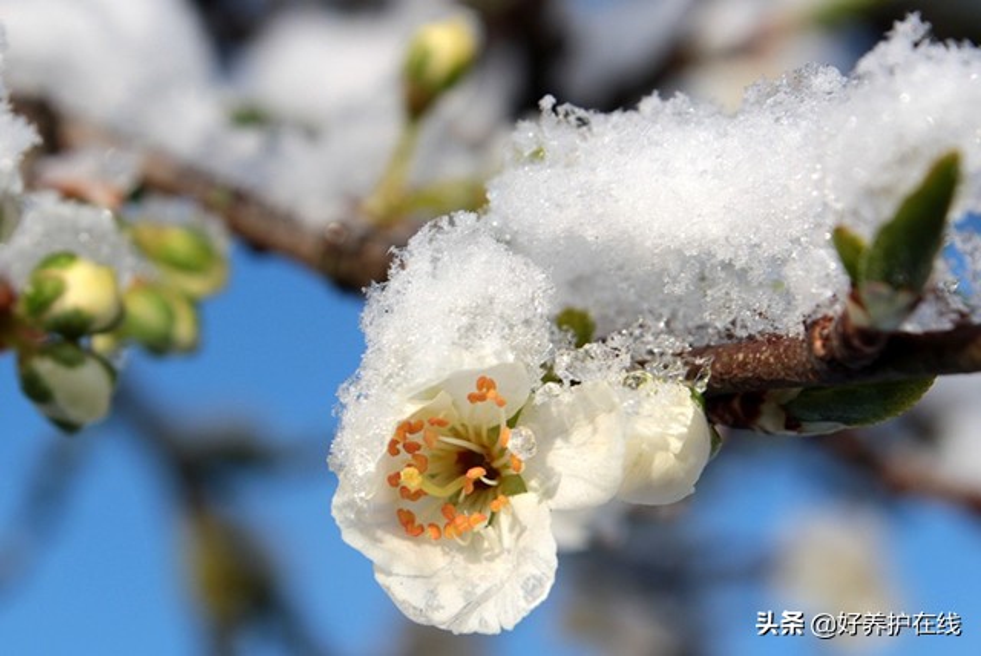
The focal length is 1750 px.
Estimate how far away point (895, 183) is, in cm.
11.3
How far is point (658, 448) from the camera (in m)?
0.126
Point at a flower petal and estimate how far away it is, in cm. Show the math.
Pixel: (460, 566)
Edge pixels: (344, 538), (554, 575)
Size in pixels = sqrt((554 - 344)**2 + (575 - 538)**2) = 213 px
Actual size ~ 1.6 cm
Depth = focal length * actual size / size in pixels = 1750 * 1.6 / 213 = 13.1 cm
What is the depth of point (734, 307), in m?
0.129
